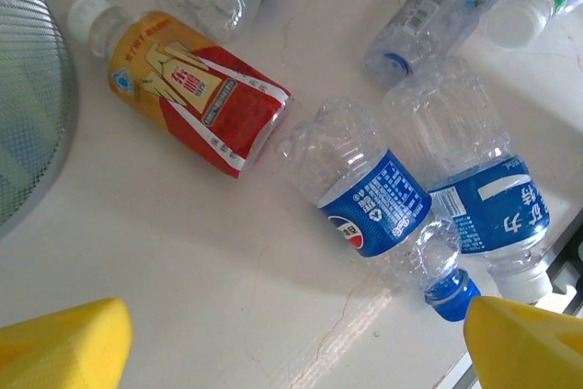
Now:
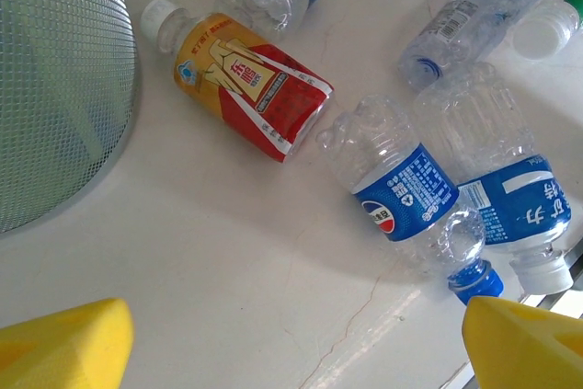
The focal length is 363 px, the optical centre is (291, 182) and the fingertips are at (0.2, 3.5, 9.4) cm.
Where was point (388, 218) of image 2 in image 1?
[357, 234]
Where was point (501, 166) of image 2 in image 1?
[476, 171]
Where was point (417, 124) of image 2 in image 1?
[387, 125]
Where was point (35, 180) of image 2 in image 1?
out of view
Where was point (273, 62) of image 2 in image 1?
[220, 68]
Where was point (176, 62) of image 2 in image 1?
[109, 70]
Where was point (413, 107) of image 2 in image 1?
[382, 106]
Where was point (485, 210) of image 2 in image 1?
[461, 218]
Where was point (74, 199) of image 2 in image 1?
[2, 231]
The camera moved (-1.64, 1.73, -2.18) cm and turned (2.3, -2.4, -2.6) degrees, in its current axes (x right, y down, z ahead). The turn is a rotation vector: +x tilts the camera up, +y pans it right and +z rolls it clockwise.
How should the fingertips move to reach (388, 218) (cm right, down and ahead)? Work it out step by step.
Match in image 1: (357, 234)
Lens distortion: small
With the camera's turn undone = (357, 234) rotated by (-2.3, 2.4, 2.6) degrees = (371, 253)
Parallax in y = 253 - 218 = 35 px
Pixels from centre = 253 - 182 = 71 px
Depth = (focal length * move down - pixels from centre * move ahead) / parallax = (363 * 1.73 - 71 * (-2.18)) / 35 = (627.99 - (-154.78)) / 35 = 782.77 / 35 = 22.4 cm
Right of the camera = (x - centre x) * depth / focal length = (388 - 291) * 22.4 / 363 = 6.0 cm
Down from the camera = (y - centre y) * depth / focal length = (218 - 182) * 22.4 / 363 = 2.2 cm
Offset = (right, down, depth) - fingertips = (6.0, 2.2, 22.4) - (0.2, 3.5, 9.4) = (5.8, -1.3, 13.0) cm
Between the fingers? no
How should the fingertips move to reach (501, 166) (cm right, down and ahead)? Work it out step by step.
Match in image 1: (476, 171)
Lens distortion: small
With the camera's turn undone = (476, 171) rotated by (-2.3, 2.4, 2.6) degrees = (496, 194)
Parallax in y = 194 - 166 = 28 px
Pixels from centre = 194 - 182 = 12 px
Depth = (focal length * move down - pixels from centre * move ahead) / parallax = (363 * 1.73 - 12 * (-2.18)) / 28 = (627.99 - (-26.16)) / 28 = 654.15 / 28 = 23.4 cm
Right of the camera ≈ 13.7 cm
Down from the camera ≈ -1.0 cm
Offset = (right, down, depth) - fingertips = (13.7, -1.0, 23.4) - (0.2, 3.5, 9.4) = (13.5, -4.5, 14.0) cm
Between the fingers? no
